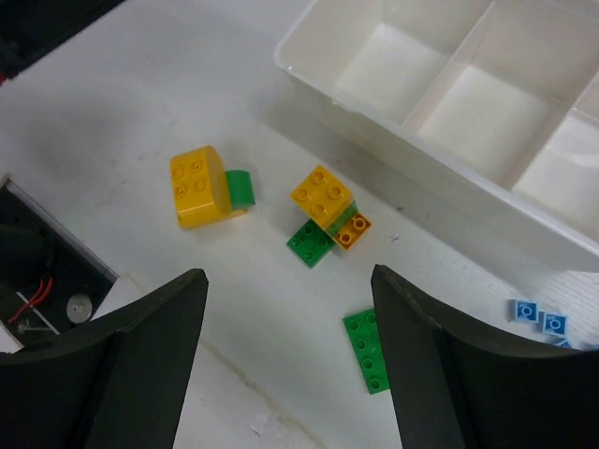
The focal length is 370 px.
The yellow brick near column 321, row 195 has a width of 3.4 cm.
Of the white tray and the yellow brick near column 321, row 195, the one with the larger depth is the white tray.
